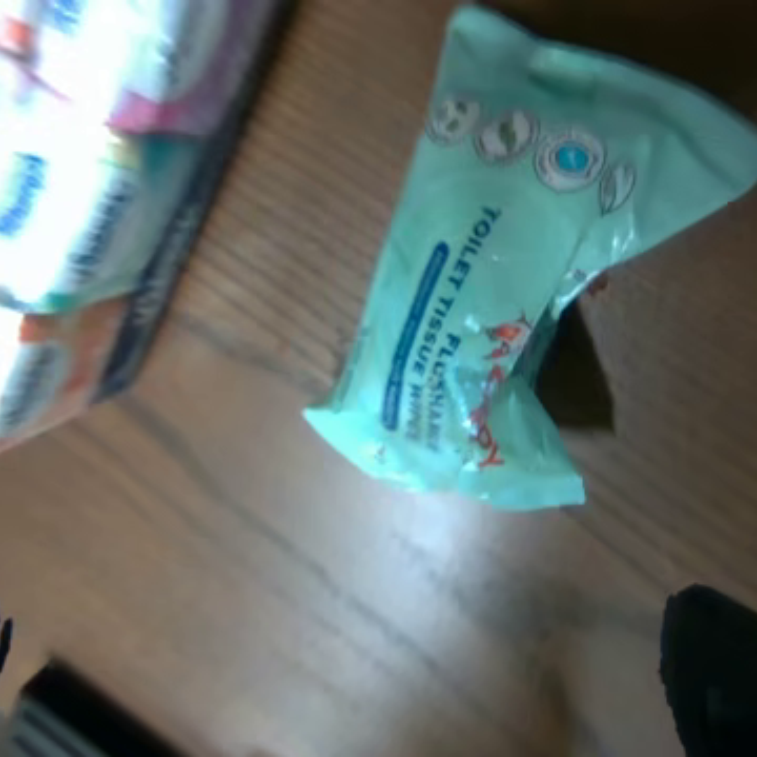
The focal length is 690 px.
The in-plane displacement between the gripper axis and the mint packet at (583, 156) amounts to 0.055 m to the right and 0.051 m up.
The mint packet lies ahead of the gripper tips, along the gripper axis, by 0.081 m.
